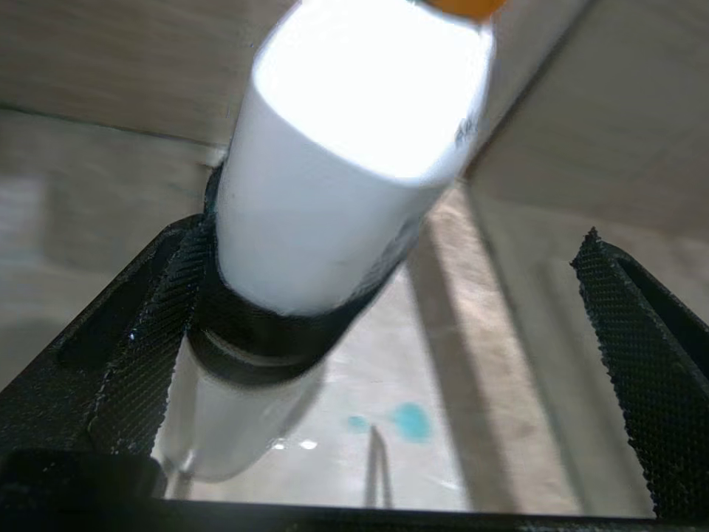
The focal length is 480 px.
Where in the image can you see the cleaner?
(348,162)

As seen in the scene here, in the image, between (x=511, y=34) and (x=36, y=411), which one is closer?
(x=36, y=411)

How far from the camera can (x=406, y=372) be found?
1.136 feet

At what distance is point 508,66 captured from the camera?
1.075 feet

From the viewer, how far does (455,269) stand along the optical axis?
0.362 m

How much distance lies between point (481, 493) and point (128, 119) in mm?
368

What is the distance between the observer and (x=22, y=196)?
0.311m

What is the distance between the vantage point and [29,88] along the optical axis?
33.4 cm

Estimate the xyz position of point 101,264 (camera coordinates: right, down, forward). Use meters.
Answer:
(-0.164, -0.001, 0.305)

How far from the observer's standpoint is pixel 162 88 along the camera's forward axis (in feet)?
1.140

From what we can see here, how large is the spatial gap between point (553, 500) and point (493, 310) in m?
0.128

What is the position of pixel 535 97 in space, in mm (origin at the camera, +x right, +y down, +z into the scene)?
(132, -124, 348)

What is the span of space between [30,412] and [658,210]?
51.6 cm

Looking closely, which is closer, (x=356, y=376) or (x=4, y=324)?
(x=4, y=324)

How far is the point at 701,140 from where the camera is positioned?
383mm

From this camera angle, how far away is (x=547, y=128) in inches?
14.32

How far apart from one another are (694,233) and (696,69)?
231mm

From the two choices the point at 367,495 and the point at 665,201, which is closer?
the point at 367,495
